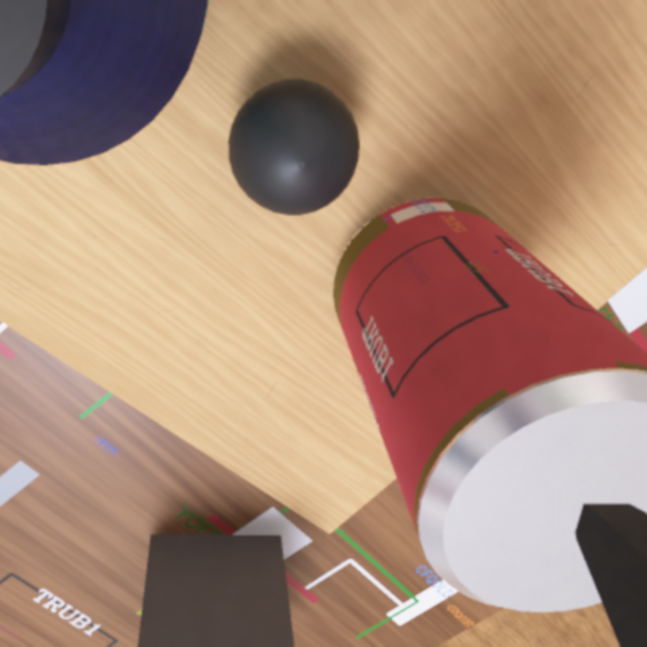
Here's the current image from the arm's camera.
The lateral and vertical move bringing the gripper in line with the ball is 0.013 m to the right and 0.034 m up.
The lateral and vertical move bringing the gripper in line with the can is 0.050 m to the right and 0.002 m up.
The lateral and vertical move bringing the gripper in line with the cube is 0.015 m to the left and 0.147 m down.
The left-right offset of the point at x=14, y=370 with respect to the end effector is 0.090 m to the left.
